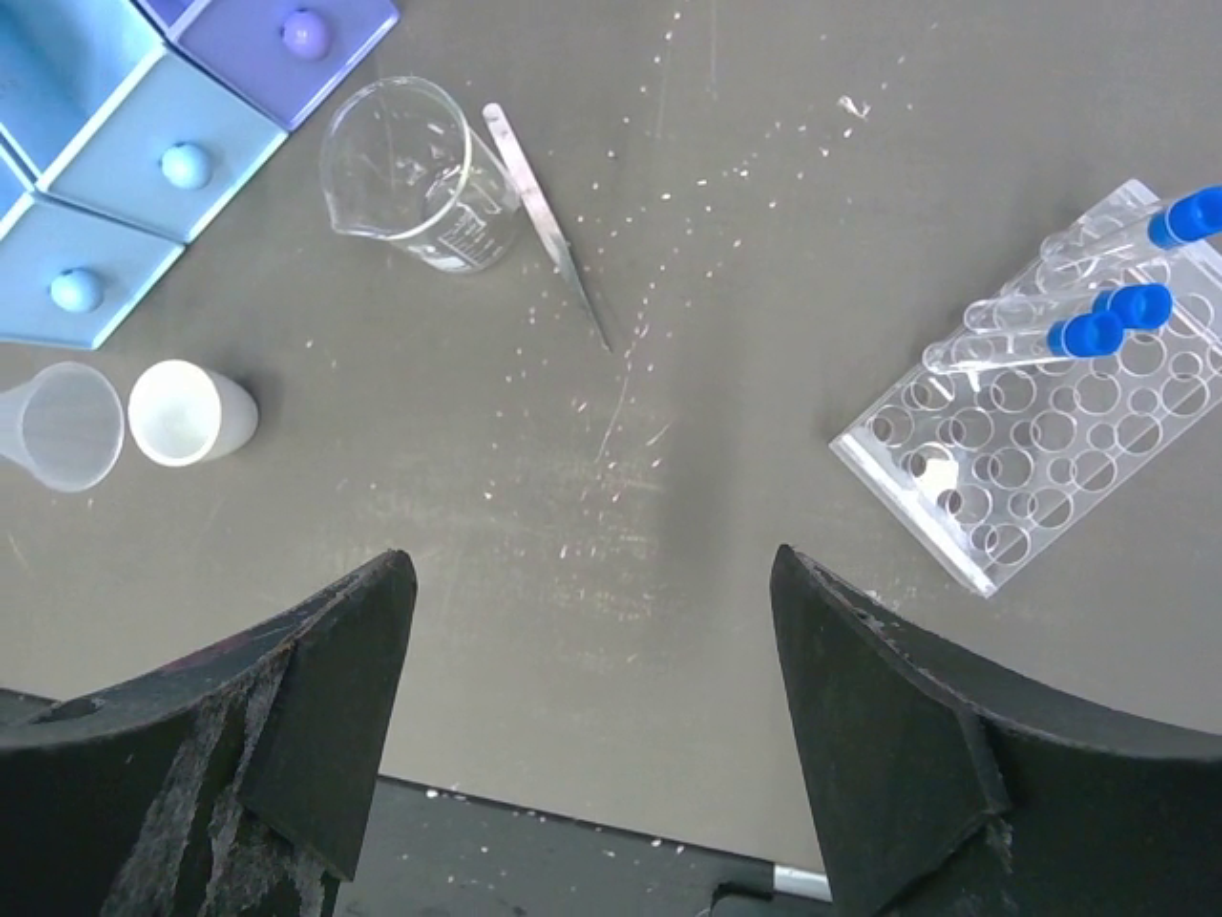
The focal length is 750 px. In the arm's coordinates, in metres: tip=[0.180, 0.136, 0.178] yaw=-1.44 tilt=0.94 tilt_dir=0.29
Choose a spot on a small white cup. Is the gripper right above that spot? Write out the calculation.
Small white cup: at (193, 415)
Where the gripper would land: (681, 532)
Error right in the image ≈ -0.205 m
Error up in the image ≈ 0.048 m
Image right, in the arm's axes = (cos(yaw), sin(yaw)) = (cos(-1.44), sin(-1.44)) = (0.130, -0.991)
Image up, in the arm's axes = (-sin(yaw), cos(yaw)) = (0.991, 0.130)
Move = error right · image right + error up · image up = -0.205 · (0.130, -0.991) + 0.048 · (0.991, 0.130) = (0.021, 0.209) m
Goal = tip + move = (0.180, 0.136) + (0.021, 0.209) = (0.201, 0.345) m
Distance to move = √(0.021² + 0.209²) = 0.210 m
Lined up (within 0.02 m)? 0.210 ≥ 0.02, so no
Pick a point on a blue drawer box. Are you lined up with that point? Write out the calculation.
Blue drawer box: at (79, 268)
Where the gripper would land: (681, 532)
Error right in the image ≈ -0.256 m
Error up in the image ≈ 0.111 m
Image right, in the arm's axes = (cos(yaw), sin(yaw)) = (cos(-1.44), sin(-1.44)) = (0.130, -0.991)
Image up, in the arm's axes = (-sin(yaw), cos(yaw)) = (0.991, 0.130)
Move = error right · image right + error up · image up = -0.256 · (0.130, -0.991) + 0.111 · (0.991, 0.130) = (0.077, 0.268) m
Goal = tip + move = (0.180, 0.136) + (0.077, 0.268) = (0.257, 0.404) m
Distance to move = √(0.077² + 0.268²) = 0.279 m
Lined up (within 0.02 m)? 0.279 ≥ 0.02, so no
